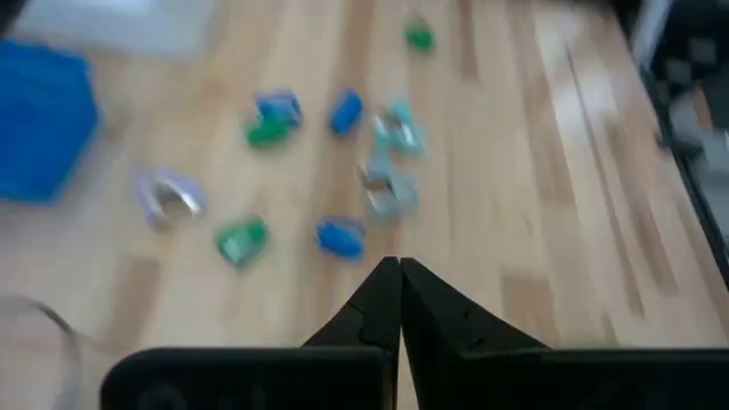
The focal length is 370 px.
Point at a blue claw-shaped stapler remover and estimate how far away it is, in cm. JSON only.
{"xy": [399, 131], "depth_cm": 36.0}
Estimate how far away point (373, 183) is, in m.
0.334
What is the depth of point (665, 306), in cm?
32.7
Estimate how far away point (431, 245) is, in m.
0.316
